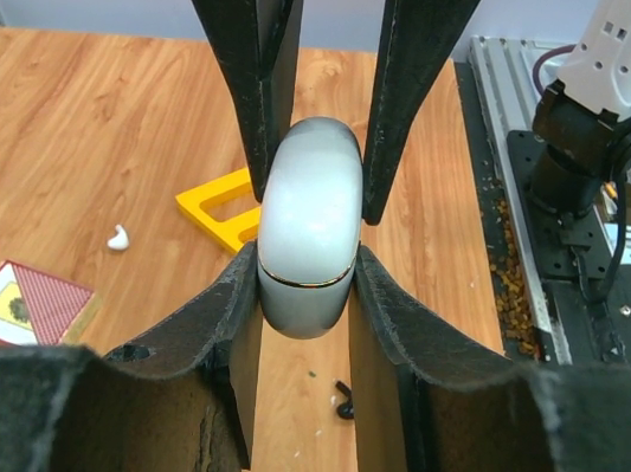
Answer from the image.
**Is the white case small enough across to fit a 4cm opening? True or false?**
True

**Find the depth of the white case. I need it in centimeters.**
About 10.9cm

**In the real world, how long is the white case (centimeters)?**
About 5.4cm

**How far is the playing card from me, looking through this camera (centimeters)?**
About 41.2cm

